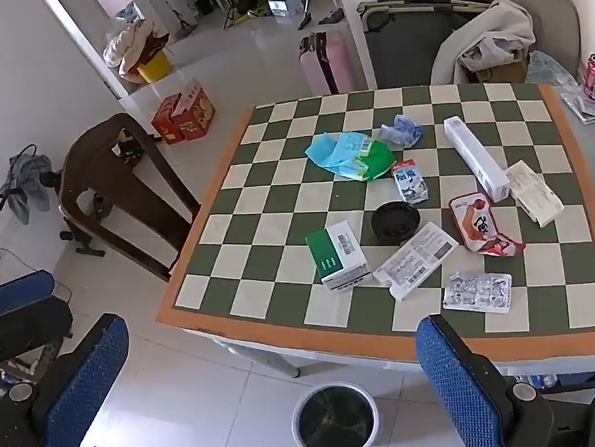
Looking at the image, the white box located at <479, 161> is positioned relative to the green-and-white box located at <342, 266> in this vertical direction: up.
Carrying the green-and-white box located at <342, 266> to the white box located at <479, 161> means a horizontal move to the right in the frame.
